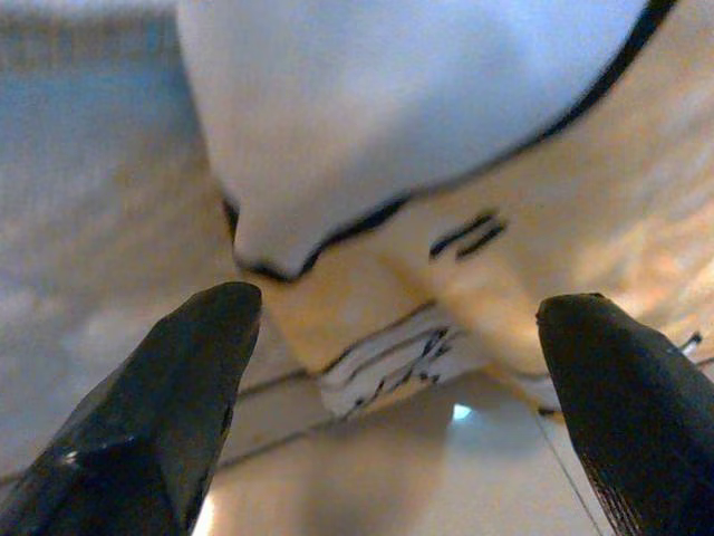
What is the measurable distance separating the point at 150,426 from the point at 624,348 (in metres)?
0.07

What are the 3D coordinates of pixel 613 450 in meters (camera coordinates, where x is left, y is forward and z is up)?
(-0.039, 0.072, -0.029)

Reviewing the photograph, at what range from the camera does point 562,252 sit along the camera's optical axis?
14.3cm

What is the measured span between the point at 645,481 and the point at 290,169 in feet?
0.26

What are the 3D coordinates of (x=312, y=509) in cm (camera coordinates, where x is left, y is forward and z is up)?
(5.8, 50.8, -26.9)

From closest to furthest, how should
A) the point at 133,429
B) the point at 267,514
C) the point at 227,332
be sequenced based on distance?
the point at 133,429 → the point at 227,332 → the point at 267,514

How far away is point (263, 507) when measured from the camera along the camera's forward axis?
497 mm

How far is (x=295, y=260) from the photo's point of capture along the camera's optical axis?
0.395 ft

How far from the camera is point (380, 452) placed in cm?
54.6

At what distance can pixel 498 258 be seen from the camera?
144 mm

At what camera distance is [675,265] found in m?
0.16

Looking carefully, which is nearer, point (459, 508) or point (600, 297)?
point (600, 297)

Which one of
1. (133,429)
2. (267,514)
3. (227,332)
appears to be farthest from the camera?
(267,514)

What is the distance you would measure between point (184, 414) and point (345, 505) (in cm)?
51.5

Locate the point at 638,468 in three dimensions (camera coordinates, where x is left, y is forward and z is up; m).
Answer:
(-0.040, 0.065, -0.029)

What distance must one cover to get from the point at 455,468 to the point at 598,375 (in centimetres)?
53.1

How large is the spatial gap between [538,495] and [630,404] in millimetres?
575

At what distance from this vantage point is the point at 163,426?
6.1 centimetres

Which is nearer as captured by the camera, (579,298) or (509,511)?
(579,298)

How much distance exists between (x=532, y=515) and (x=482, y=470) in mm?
75

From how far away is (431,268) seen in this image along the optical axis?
0.14 meters

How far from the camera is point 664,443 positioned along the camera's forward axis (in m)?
0.06
